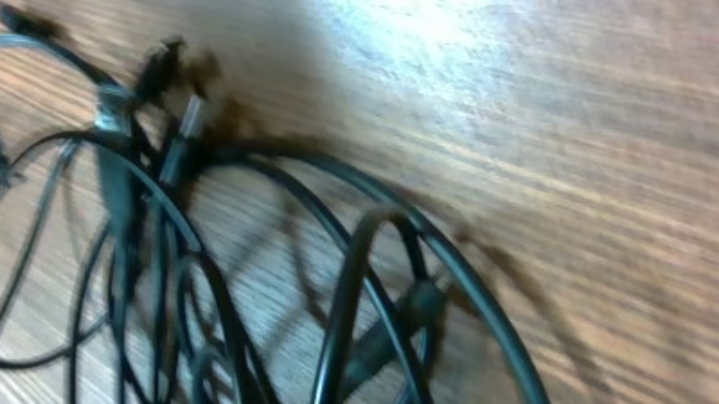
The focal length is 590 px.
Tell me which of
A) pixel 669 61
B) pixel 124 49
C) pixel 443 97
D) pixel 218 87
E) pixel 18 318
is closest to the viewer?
pixel 669 61

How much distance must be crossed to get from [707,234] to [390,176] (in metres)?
0.06

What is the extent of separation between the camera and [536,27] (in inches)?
4.66

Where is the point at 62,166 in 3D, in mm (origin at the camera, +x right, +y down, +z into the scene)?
(-113, -14, 213)

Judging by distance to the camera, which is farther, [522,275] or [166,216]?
[166,216]

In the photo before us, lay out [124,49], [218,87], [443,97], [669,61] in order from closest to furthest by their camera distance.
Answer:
[669,61], [443,97], [218,87], [124,49]

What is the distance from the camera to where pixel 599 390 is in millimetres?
119

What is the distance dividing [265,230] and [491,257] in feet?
0.21

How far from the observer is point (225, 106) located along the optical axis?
165 mm

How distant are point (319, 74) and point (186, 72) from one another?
4.9 centimetres

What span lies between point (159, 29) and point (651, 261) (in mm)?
146

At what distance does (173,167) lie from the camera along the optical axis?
16.8 cm

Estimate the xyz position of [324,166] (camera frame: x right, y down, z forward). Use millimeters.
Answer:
(-9, -9, 147)

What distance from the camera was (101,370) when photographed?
21.5 centimetres

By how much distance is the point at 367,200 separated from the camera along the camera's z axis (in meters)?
0.14

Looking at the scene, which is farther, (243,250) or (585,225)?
(243,250)

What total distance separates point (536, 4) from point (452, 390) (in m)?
0.09

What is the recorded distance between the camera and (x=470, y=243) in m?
0.13

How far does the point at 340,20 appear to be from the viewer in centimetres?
14.2

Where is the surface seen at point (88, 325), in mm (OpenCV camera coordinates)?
(-106, 48, 216)

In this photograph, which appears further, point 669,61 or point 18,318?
point 18,318

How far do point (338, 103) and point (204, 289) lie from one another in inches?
2.95

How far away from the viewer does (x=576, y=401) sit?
121 millimetres
